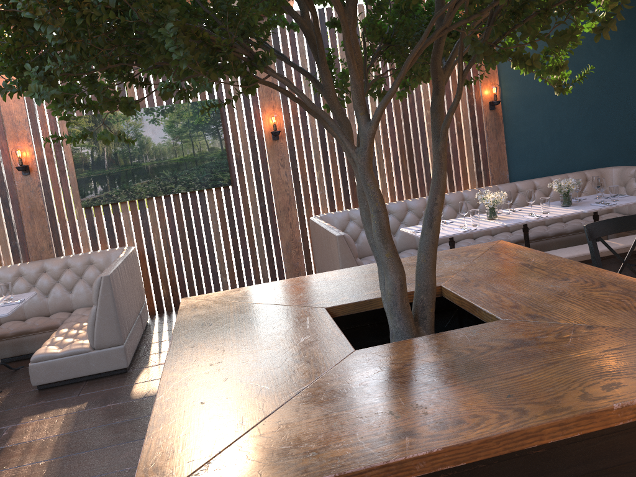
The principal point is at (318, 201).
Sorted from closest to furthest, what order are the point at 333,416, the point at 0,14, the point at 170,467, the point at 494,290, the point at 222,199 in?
1. the point at 170,467
2. the point at 333,416
3. the point at 0,14
4. the point at 494,290
5. the point at 222,199

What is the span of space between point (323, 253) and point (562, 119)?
3.81m

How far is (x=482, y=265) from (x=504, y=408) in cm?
137

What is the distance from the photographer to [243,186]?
640 centimetres

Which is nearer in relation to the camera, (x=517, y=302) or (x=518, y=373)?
(x=518, y=373)

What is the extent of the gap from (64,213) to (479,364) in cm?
559

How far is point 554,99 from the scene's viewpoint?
23.2ft

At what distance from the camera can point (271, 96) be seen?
638 cm

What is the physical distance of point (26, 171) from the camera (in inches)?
234

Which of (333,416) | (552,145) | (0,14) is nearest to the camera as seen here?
(333,416)

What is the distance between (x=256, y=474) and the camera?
117 centimetres

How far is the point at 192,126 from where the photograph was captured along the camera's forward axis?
244 inches

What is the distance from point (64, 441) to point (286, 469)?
3041 mm

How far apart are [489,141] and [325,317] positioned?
5.33 m

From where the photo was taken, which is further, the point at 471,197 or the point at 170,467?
the point at 471,197

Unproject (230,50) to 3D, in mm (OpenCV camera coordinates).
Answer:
(-277, -476, 1735)

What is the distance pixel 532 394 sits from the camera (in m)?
1.34

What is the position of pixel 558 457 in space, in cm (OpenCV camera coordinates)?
(62, 66, 141)

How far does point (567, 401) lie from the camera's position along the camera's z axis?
128 centimetres

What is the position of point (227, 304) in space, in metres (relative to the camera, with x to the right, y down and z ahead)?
(-0.42, 0.48, 2.55)

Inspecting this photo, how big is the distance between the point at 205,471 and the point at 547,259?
6.19 feet

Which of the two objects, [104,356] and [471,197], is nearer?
[104,356]

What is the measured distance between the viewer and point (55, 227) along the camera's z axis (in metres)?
6.07
